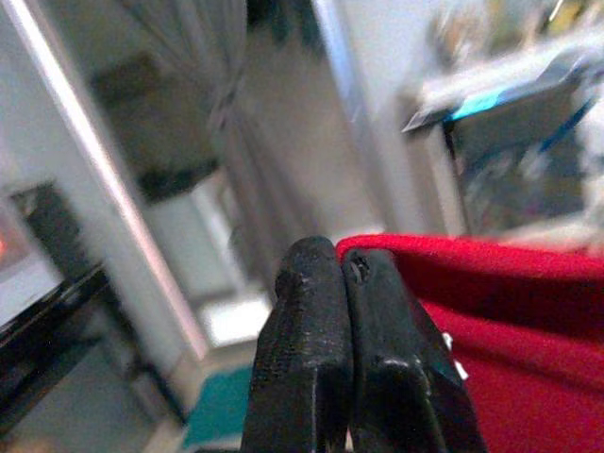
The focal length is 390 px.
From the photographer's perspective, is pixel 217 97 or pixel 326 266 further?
pixel 217 97

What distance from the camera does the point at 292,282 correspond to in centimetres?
7.2

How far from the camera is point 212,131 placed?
1.076m

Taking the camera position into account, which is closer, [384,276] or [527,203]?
[384,276]

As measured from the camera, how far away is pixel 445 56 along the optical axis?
3.196 ft

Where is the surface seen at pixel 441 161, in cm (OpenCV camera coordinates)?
(35.9, -17.0, 100.6)

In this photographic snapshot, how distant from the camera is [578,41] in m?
0.765

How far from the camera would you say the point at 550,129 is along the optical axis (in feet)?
2.914

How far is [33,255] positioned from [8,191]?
160 mm

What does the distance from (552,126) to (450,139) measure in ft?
0.734

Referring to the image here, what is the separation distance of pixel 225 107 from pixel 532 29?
0.756 meters

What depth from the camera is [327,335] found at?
6.1cm

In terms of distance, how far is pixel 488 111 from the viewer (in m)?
0.912

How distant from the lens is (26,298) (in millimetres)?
842

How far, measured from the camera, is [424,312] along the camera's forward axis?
0.239 feet

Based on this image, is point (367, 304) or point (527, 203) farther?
point (527, 203)

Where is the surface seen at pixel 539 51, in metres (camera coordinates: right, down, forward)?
(0.477, -0.356, 0.772)

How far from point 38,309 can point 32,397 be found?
0.218 metres

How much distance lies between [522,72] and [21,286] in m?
1.175

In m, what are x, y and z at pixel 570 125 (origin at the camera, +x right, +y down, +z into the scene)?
(0.607, -0.232, 0.868)

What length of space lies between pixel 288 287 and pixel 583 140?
3.400 ft
